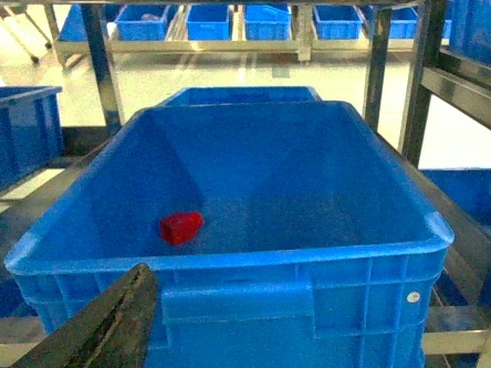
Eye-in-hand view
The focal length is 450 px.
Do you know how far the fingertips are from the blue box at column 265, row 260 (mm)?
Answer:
about 204 mm
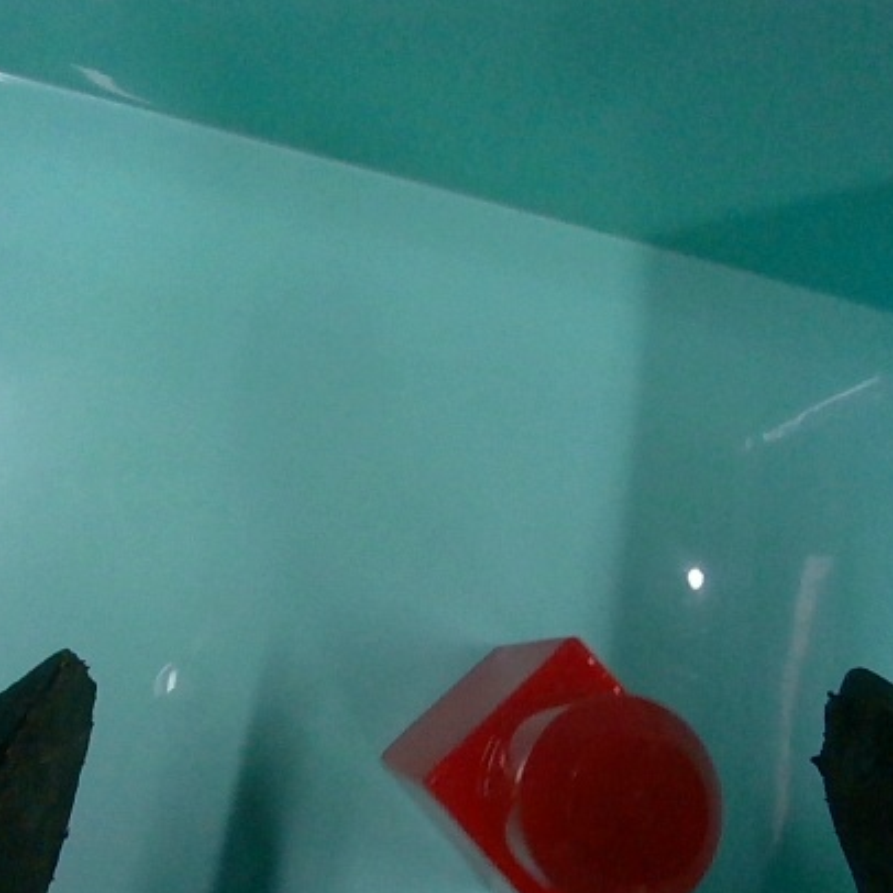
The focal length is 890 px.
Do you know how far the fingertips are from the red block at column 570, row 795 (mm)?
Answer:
about 21 mm
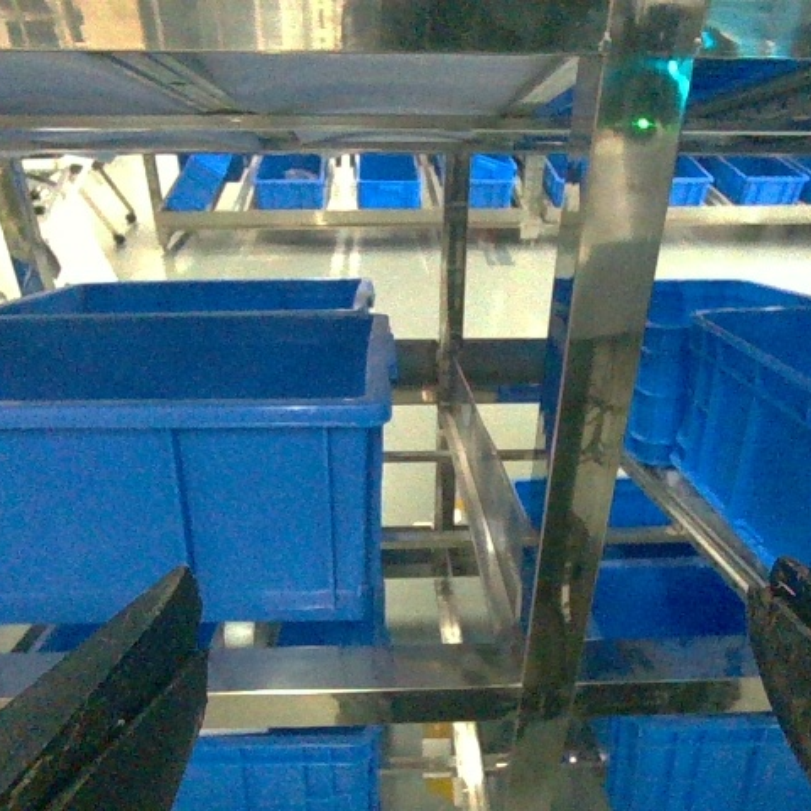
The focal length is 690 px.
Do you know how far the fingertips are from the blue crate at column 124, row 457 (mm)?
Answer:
about 397 mm
